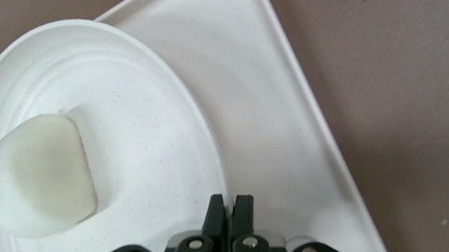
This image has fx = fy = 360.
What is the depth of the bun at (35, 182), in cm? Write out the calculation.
Actual size ≈ 6.0 cm
Edge pixels: (19, 125), (50, 234)
Size in the image = √((50 - 19)² + (234 - 125)²) = 113 px
Depth = focal length · actual size / size in the image = 360 · 6.0 / 113 = 19.1 cm
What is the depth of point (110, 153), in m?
0.21
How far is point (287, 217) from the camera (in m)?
0.18
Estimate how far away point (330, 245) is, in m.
0.17
